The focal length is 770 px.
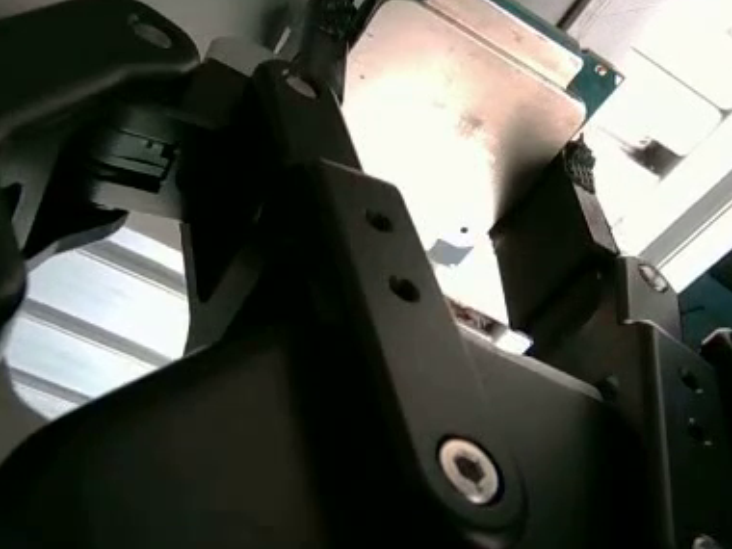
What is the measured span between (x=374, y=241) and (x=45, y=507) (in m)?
0.046

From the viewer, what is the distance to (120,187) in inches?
4.61

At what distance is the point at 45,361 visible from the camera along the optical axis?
0.281 m

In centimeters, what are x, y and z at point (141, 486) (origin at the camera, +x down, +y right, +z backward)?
(1.8, -1.9, -6.3)

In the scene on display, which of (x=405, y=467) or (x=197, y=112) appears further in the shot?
(x=197, y=112)

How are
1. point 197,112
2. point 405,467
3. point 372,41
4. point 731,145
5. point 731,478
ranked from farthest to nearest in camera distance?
point 731,145, point 372,41, point 197,112, point 731,478, point 405,467

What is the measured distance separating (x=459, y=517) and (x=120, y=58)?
7.5 cm

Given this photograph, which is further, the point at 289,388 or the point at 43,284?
the point at 43,284

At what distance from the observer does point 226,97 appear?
0.120m

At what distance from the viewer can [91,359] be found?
28.0 cm

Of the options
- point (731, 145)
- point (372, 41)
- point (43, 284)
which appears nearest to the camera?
point (372, 41)

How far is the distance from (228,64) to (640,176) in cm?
13.7

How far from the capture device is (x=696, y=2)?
18.6 cm

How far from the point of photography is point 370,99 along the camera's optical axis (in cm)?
15.2

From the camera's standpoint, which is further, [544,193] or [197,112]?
[544,193]

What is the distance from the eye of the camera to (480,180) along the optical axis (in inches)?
6.47

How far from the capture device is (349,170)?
0.100 m

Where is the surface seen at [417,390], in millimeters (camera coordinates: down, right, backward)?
(11, 5, -75)

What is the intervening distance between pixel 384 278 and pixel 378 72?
0.075 meters

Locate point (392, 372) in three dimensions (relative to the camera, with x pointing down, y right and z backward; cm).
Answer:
(1.0, 0.3, -7.5)

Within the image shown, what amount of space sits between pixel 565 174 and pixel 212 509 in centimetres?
11.5

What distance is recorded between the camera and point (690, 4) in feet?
0.611
